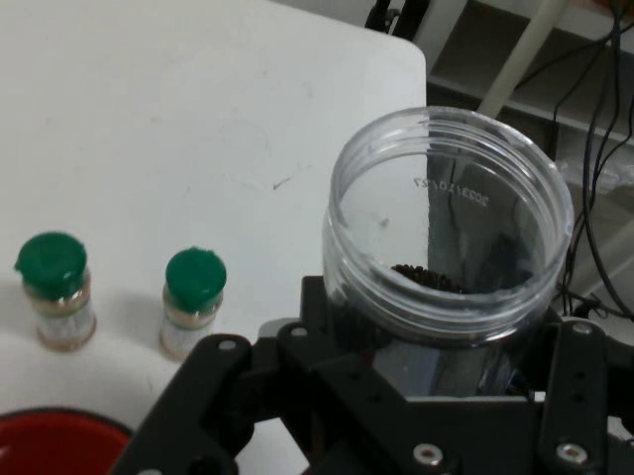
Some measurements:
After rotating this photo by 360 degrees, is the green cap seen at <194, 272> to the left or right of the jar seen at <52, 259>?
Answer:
Right.
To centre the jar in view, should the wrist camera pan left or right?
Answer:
Left.
